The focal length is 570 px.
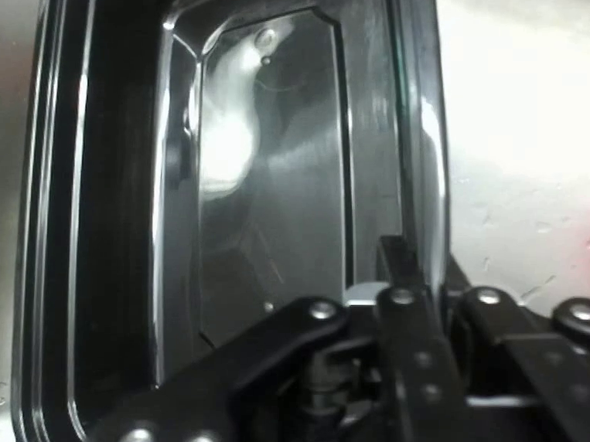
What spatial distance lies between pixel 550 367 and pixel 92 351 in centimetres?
17.3

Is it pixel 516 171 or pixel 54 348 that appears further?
pixel 516 171

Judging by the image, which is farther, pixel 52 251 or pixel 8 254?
pixel 8 254

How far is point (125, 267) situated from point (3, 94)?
0.142 m

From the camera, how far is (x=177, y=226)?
24.9 centimetres

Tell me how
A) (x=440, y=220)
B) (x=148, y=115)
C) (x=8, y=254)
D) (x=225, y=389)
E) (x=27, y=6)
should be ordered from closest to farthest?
(x=225, y=389) → (x=440, y=220) → (x=148, y=115) → (x=27, y=6) → (x=8, y=254)

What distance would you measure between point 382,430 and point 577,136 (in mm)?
279

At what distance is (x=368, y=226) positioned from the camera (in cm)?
21.2

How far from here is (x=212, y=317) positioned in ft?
0.796

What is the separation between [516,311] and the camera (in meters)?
0.123

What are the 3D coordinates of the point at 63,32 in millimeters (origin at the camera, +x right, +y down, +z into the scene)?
(-88, -72, 218)

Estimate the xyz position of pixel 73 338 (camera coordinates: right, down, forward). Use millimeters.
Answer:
(-81, 43, 212)

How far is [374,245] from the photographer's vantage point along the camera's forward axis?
0.689 ft

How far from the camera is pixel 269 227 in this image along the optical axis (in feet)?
0.772

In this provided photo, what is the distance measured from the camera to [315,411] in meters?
0.123

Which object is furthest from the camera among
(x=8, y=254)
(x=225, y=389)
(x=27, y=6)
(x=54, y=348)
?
(x=8, y=254)

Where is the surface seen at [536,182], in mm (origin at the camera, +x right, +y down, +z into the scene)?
(138, -22, 321)

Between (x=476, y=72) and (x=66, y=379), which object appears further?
(x=476, y=72)

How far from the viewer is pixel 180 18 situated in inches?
10.02

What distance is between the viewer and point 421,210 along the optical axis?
0.145 metres

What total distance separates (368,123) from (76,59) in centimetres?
11.6

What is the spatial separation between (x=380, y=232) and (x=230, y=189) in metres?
0.072

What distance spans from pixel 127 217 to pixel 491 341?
0.550ft
